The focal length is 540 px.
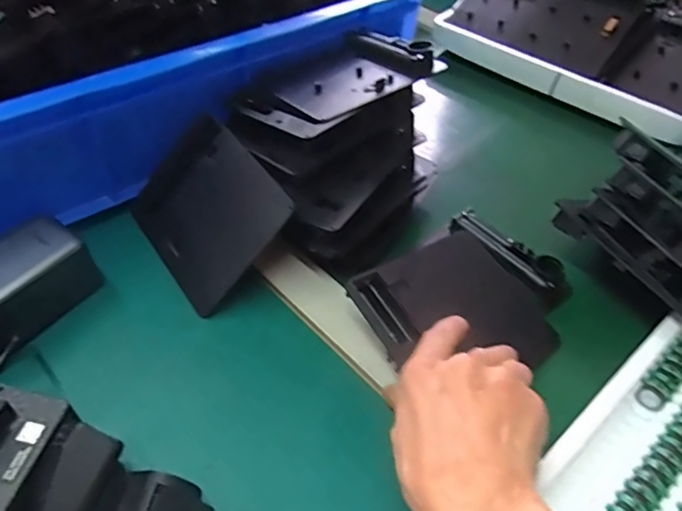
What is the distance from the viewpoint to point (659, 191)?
415 mm

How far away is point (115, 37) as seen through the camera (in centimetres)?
43.2

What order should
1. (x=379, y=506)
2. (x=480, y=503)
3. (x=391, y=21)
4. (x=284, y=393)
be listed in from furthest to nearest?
(x=391, y=21) > (x=284, y=393) > (x=379, y=506) > (x=480, y=503)

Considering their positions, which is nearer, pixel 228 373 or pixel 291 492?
pixel 291 492

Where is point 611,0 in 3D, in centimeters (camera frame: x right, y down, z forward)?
(30.7, -29.0, 61.2)

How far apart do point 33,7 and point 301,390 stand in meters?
0.34

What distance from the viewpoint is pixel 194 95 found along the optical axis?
1.469 feet

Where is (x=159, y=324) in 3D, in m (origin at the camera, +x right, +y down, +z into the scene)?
(-0.134, 0.051, 0.400)

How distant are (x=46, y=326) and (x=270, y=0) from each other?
0.35 meters

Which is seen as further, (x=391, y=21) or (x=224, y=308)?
(x=391, y=21)

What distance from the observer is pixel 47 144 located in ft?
1.28

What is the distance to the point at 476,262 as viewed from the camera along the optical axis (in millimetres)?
425

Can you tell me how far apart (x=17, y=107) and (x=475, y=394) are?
13.45 inches

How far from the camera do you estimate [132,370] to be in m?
0.38

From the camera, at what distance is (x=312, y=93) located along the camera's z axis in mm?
444

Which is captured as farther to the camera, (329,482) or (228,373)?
(228,373)

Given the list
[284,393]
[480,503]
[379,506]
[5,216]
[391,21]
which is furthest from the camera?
[391,21]

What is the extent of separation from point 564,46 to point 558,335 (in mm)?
377

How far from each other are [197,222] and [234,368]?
11.7cm

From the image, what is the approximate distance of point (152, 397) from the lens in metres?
0.37

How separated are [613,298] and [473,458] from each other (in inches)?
10.13

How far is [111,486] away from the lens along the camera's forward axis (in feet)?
0.96

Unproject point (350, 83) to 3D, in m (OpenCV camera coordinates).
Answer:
(0.008, -0.146, 0.455)
